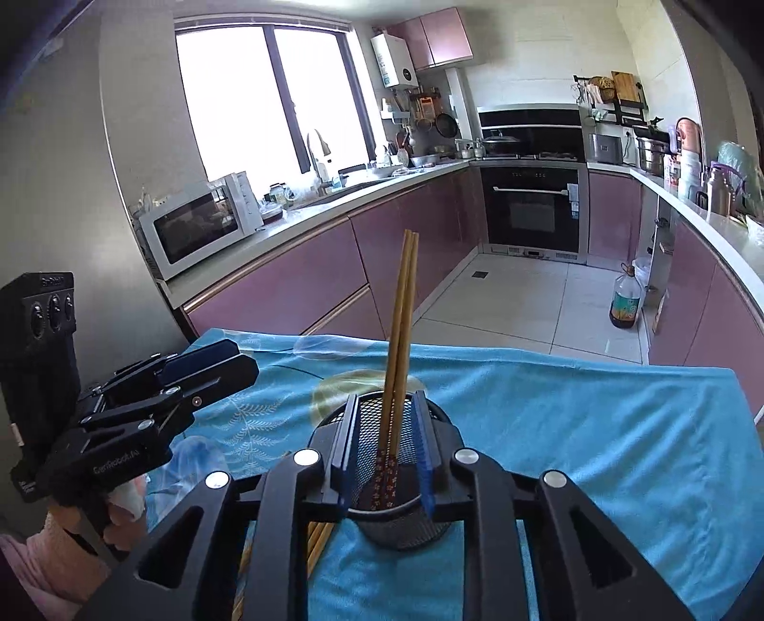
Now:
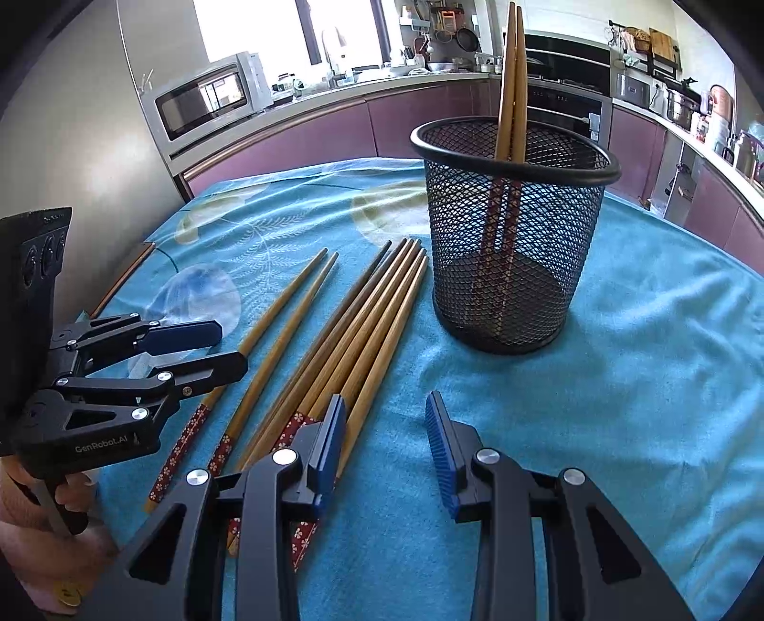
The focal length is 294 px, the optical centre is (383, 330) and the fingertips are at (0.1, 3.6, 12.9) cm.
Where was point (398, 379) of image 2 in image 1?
[327, 561]
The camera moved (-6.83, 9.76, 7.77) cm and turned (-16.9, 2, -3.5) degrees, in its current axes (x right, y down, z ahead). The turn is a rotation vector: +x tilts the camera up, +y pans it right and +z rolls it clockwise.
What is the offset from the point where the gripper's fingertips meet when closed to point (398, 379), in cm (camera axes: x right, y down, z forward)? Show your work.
Match in image 1: (327, 561)
Lens distortion: too large to triangulate
Depth ≈ 14.3 cm
Right of the camera = (x − centre x) × depth ÷ focal length = (398 − 383) × 14.3 ÷ 294 = 0.7 cm
Down from the camera = (y − centre y) × depth ÷ focal length = (379 − 330) × 14.3 ÷ 294 = 2.4 cm
Offset = (right, down, depth) − fingertips = (0.7, 2.4, 14.3) − (0.1, 3.6, 12.9) = (0.6, -1.2, 1.4) cm
Would closing now pinch that exact spot? no
